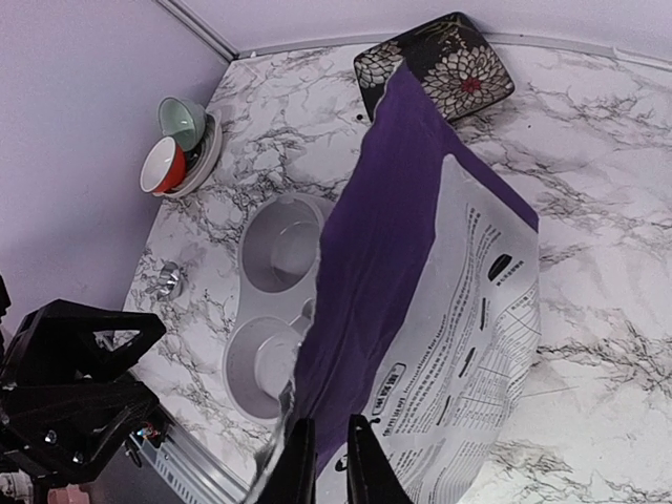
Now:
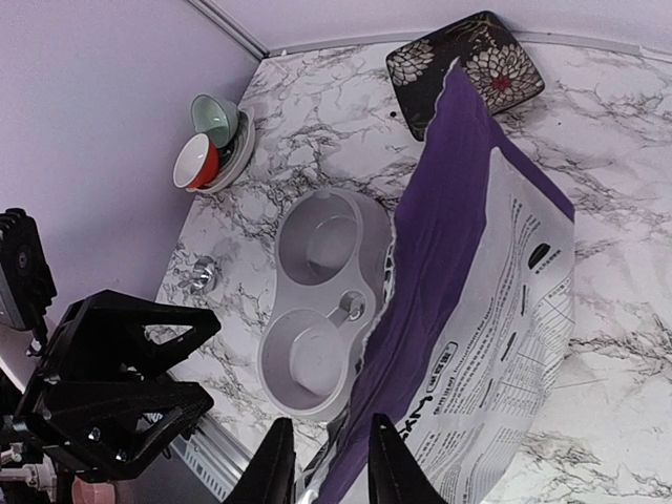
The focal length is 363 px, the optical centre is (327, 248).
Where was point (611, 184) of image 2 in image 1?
[582, 188]
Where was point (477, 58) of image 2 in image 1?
[446, 60]
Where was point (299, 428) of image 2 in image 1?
[266, 437]
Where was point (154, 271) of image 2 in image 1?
[122, 277]
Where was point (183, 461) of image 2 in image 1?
[154, 469]
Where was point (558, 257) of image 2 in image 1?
[520, 269]
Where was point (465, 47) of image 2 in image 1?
[435, 49]
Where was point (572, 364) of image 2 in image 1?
[541, 372]
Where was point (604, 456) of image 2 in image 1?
[576, 464]
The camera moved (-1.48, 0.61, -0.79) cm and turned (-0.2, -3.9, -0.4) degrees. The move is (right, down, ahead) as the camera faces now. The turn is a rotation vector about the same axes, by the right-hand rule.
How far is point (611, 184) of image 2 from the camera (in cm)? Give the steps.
In image 1: (582, 188)
Lens distortion: too large to triangulate
Estimated depth ≈ 31.0 cm
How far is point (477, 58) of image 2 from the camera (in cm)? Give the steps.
In image 1: (446, 60)
Lens distortion: too large to triangulate
Estimated depth ≈ 43.8 cm
